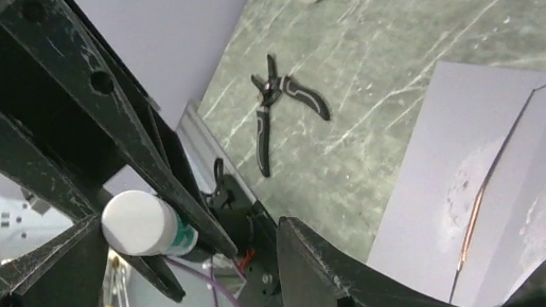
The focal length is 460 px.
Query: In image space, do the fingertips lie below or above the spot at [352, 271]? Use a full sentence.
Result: The fingertips appear above the spot at [352, 271] in the photo.
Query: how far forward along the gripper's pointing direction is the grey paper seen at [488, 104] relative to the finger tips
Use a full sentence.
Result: The fingertips would draw even with the grey paper seen at [488, 104] after a forward move of 214 millimeters.
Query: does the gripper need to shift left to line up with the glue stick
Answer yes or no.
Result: yes
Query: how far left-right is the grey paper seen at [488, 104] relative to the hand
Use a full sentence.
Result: The left/right gap between the gripper fingers and the grey paper seen at [488, 104] measures 244 millimeters right.
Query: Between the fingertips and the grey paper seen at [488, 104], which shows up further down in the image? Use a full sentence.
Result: In the image, the fingertips appear further down.
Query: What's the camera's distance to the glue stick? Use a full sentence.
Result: The glue stick lies at roughly 140 millimeters from the camera.
